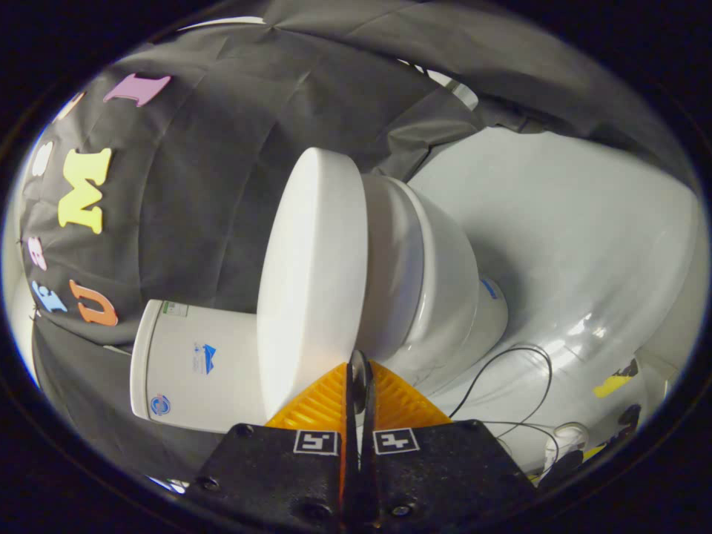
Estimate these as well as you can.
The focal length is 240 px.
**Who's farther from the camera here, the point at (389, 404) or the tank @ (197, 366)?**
tank @ (197, 366)

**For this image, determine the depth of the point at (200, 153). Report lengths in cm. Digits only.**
66.3

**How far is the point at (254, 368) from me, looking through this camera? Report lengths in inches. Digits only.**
18.1

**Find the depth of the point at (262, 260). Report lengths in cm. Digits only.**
108.4

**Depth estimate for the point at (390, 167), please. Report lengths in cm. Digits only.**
93.8

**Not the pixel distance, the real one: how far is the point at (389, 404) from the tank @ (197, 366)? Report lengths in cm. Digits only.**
49.3

